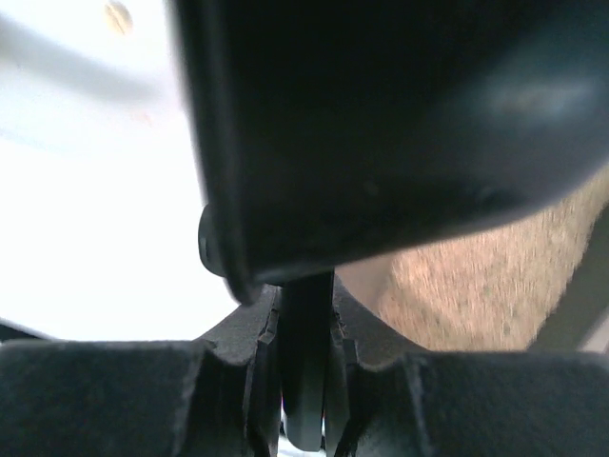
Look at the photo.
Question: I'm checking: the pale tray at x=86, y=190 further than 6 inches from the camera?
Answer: yes

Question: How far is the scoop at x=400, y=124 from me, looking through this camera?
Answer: 1.7 inches

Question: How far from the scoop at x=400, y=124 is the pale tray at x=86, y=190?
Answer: 10.5 inches

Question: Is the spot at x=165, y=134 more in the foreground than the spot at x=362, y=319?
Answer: no

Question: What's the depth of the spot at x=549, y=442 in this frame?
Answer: 1.2 inches

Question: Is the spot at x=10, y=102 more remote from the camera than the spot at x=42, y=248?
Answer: no

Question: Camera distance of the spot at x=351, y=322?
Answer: 3.6 inches

